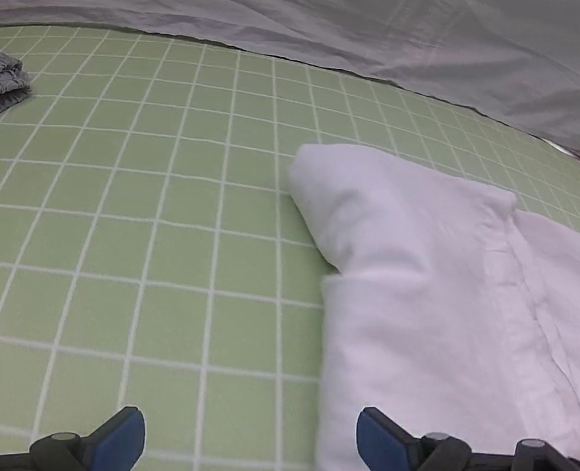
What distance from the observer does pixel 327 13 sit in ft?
1.593

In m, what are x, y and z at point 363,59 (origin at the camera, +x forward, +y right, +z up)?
(0.508, 0.091, 0.216)

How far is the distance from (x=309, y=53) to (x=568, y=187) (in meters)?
0.372

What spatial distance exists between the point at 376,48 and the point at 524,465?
20.43 inches

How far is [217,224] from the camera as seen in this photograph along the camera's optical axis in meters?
0.278

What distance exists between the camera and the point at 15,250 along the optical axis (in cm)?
22.4

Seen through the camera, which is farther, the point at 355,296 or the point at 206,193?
the point at 206,193

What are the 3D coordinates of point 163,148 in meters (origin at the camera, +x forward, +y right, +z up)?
(0.317, -0.092, 0.066)

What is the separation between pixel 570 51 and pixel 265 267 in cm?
55.7

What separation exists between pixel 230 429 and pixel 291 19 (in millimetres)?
458

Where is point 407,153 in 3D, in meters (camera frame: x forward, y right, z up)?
(0.410, 0.111, 0.080)

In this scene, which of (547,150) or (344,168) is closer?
(344,168)

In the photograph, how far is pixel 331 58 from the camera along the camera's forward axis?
1.633 feet

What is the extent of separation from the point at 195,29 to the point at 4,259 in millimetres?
364

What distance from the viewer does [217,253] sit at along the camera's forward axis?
0.858 feet

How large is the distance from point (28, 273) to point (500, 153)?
0.500 metres

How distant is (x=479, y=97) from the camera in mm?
554

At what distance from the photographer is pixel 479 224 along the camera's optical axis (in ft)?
1.004

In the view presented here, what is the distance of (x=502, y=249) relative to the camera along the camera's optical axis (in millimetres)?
300

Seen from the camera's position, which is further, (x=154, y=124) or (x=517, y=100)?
(x=517, y=100)

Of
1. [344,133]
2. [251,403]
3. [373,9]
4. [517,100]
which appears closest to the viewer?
[251,403]

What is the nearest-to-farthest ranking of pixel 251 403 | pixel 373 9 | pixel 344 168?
pixel 251 403
pixel 344 168
pixel 373 9

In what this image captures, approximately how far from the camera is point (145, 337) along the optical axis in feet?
0.693
